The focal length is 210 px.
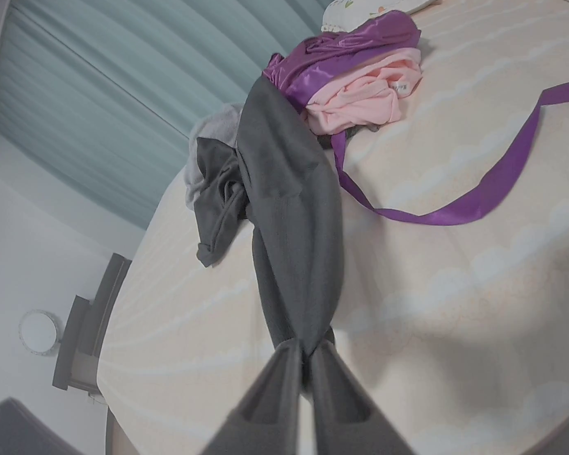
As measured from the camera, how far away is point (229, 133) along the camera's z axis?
0.416 m

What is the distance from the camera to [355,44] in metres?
0.203

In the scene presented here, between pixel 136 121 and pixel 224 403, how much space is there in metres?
2.001

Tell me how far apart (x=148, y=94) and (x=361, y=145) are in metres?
1.782

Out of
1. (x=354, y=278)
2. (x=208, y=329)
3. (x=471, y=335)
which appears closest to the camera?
(x=471, y=335)

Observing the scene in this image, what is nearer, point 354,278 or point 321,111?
point 354,278

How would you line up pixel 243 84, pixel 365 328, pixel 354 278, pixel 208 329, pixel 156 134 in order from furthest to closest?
pixel 156 134, pixel 243 84, pixel 208 329, pixel 354 278, pixel 365 328

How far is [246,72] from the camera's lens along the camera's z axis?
4.008 ft

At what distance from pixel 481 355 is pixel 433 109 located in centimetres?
20.3

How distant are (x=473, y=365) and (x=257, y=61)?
1.601 metres

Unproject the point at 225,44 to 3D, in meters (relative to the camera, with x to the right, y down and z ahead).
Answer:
(-0.389, -1.148, 1.070)

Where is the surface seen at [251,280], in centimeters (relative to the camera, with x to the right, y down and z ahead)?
(-3.6, 5.7, 22.6)

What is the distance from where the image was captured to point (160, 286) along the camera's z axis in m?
0.464

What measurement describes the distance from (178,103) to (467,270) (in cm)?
182.0

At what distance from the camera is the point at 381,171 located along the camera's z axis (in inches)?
6.75

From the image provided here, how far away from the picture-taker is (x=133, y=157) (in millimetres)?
1703

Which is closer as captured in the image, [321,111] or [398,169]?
[398,169]

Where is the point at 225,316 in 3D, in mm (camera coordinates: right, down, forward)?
(-68, 100, 228)

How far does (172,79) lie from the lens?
1219mm

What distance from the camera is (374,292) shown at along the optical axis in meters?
0.127

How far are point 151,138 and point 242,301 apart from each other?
192.6 centimetres

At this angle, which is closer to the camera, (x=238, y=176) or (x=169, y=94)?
(x=238, y=176)

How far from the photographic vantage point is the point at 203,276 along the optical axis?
0.315 meters
